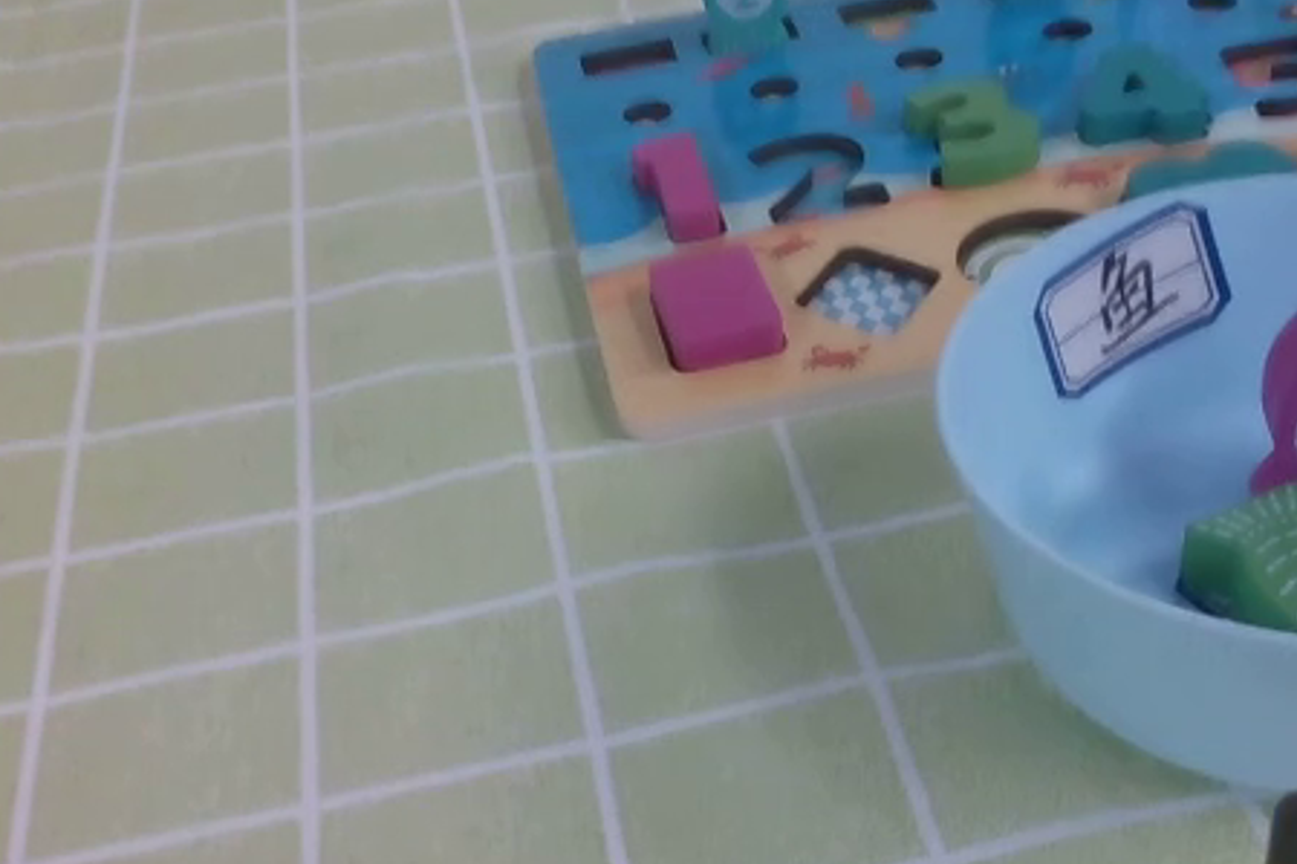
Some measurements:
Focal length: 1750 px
the handwritten label at 1151,284 long side (centimeters): 4
